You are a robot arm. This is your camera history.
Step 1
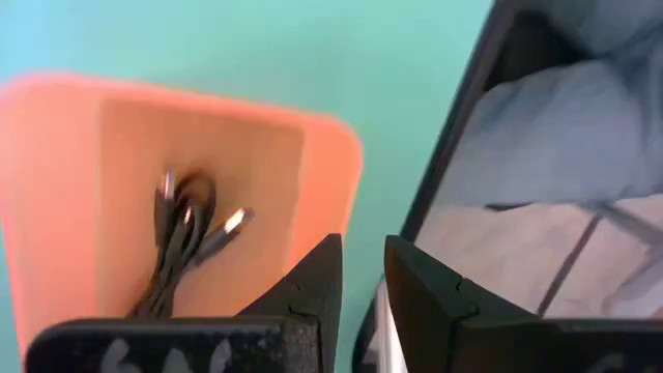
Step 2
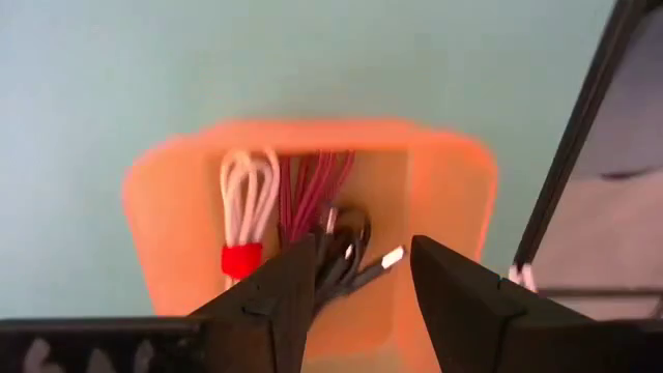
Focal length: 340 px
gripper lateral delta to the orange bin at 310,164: 24 millimeters to the left
